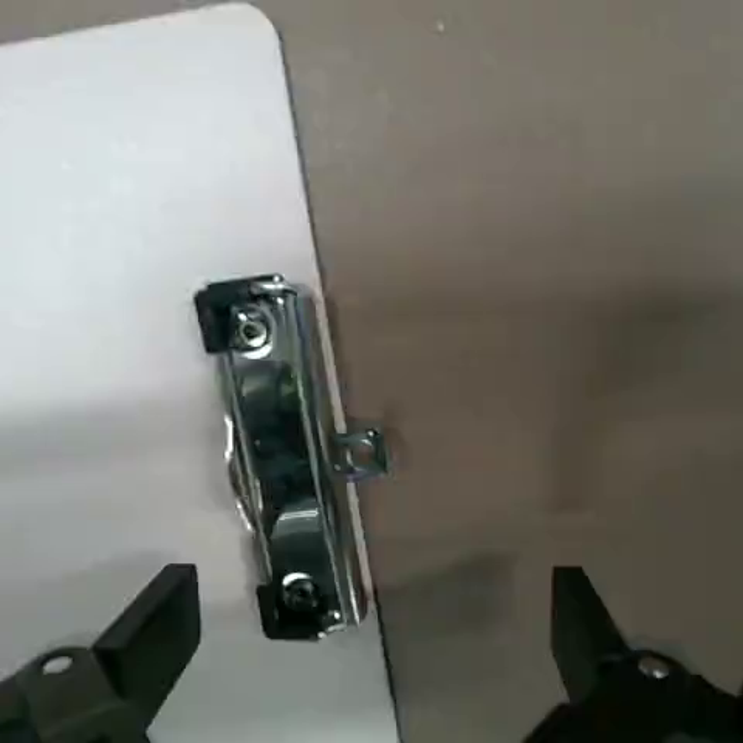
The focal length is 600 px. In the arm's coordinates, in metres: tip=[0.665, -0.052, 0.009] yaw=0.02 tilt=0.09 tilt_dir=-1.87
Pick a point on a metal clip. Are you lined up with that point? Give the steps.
Metal clip: pixel (293, 468)
Spot straight below the gripper: (382, 558)
Offset right in the picture ≈ -0.020 m
Offset up in the picture ≈ 0.030 m
Picture right, in the arm's axes = (cos(yaw), sin(yaw)) = (cos(0.02), sin(0.02)) = (1.000, 0.020)
Picture up, in the arm's axes = (-sin(yaw), cos(yaw)) = (-0.020, 1.000)
Move = offset right * picture right + offset up * picture up = -0.020 * (1.000, 0.020) + 0.030 * (-0.020, 1.000) = (-0.021, 0.030) m
New position = tip + move = (0.665, -0.052) + (-0.021, 0.030) = (0.644, -0.022) m
Length of the move = sqrt((-0.021)^2 + 0.030^2) = 0.037 m
Lined up (within 0.02 m)? 0.037 >= 0.02, so no
